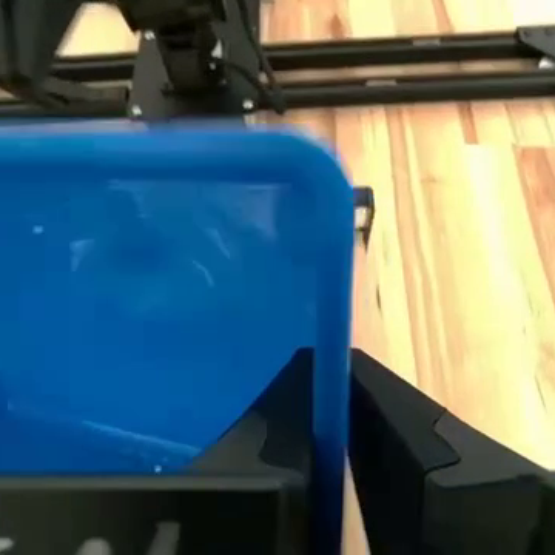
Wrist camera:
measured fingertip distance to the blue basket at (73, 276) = 12.0 centimeters
